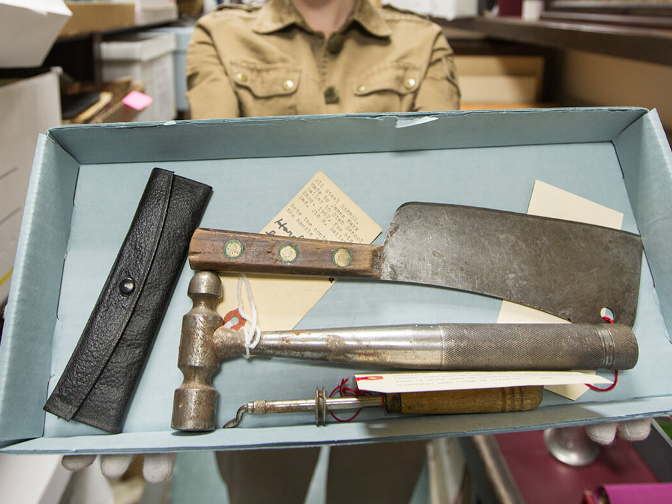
Measure the width of the black leather sheath seen at (129, 305) from the image. The black leather sheath seen at (129, 305): about 0.043 m.
What would you say the width of the cream paper card seen at (569, 212) is? Around 0.068 m, I'd say.
How far is the cream paper card seen at (569, 212) from where the picture was taken? That's 0.499 m.
